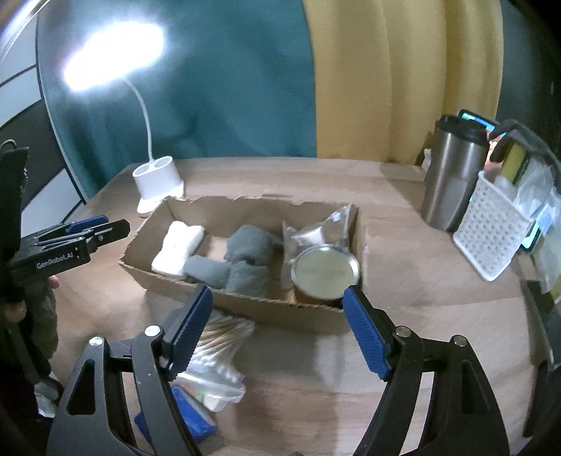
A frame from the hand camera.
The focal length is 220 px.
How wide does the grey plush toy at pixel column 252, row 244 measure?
52mm

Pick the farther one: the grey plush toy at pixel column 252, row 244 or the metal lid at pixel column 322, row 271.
the grey plush toy

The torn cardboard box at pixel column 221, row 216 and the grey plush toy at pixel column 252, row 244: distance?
72mm

